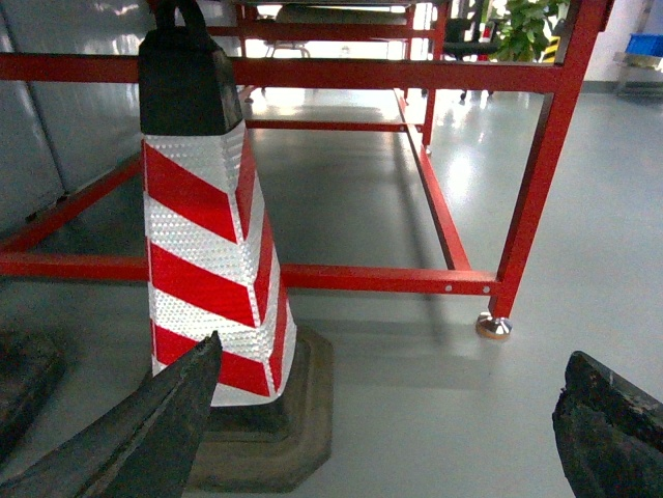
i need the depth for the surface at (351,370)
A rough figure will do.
86 cm
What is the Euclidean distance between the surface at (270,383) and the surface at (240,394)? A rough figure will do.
5 cm
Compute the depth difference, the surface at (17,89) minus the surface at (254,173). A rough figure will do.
59 cm
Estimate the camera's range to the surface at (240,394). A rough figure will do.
64 cm
